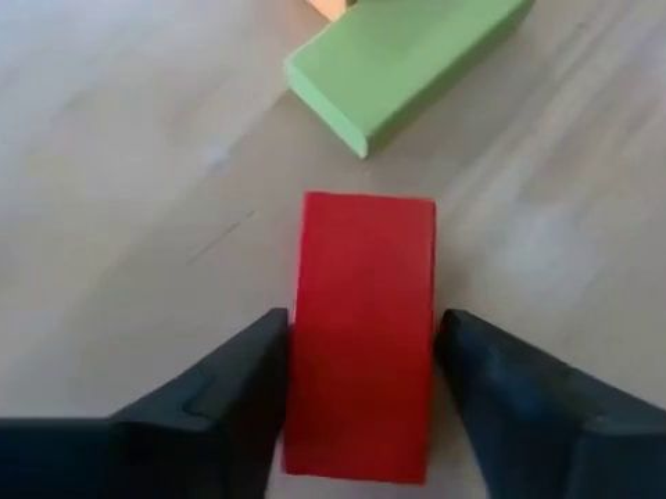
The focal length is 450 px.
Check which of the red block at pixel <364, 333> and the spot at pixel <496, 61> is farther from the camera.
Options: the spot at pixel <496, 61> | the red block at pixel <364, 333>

the spot at pixel <496, 61>

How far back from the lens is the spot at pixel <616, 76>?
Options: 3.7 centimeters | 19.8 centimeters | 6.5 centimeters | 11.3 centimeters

11.3 centimeters

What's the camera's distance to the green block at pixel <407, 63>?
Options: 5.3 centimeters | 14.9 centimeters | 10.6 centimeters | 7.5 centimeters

10.6 centimeters

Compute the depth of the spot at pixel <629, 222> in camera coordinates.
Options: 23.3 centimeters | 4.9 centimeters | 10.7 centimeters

10.7 centimeters

